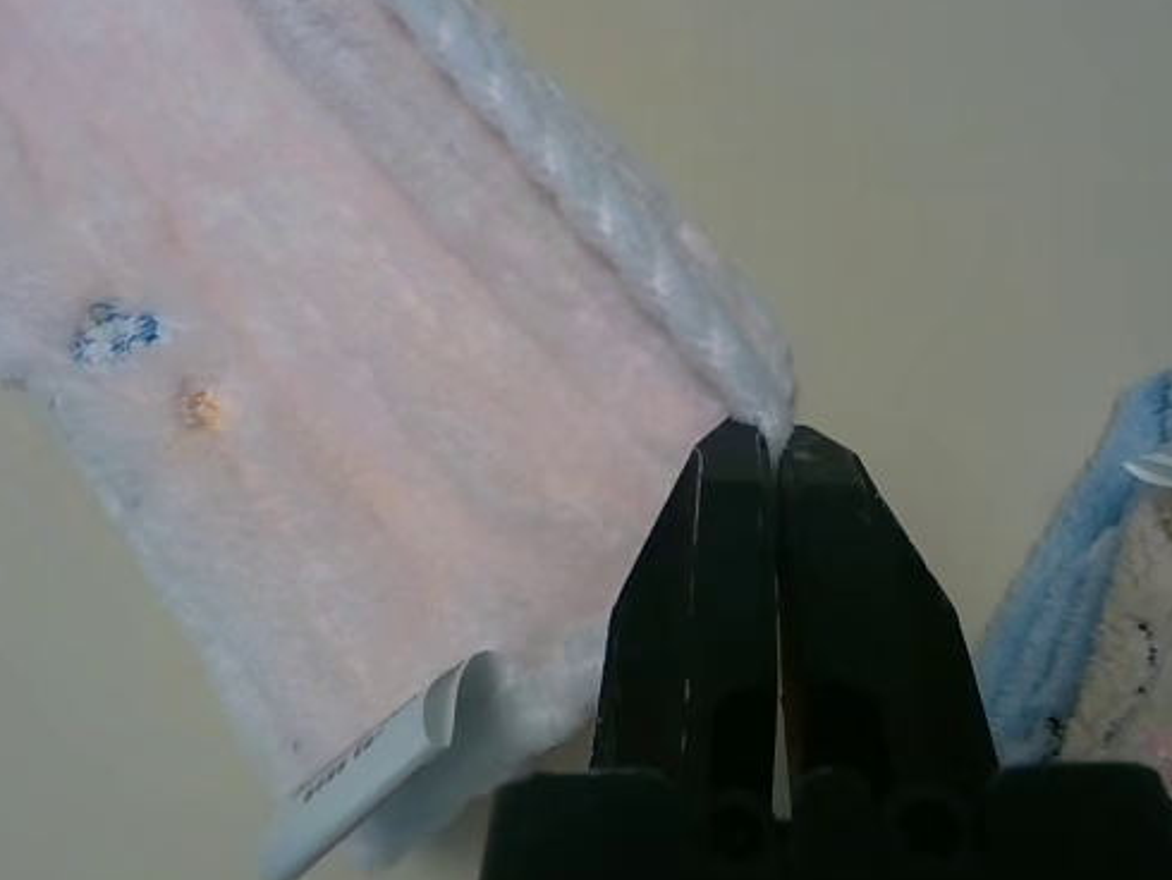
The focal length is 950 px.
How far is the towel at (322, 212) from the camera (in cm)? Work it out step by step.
Physical size ≈ 9.7 cm
Edges: (46, 408), (527, 68)
Apparent size = √((527 - 46)² + (408 - 68)²) = 589 px
Depth = focal length × physical size / apparent size = 950 × 9.7 / 589 = 15.6 cm
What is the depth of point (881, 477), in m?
0.190
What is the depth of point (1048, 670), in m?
0.158
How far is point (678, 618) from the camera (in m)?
0.089
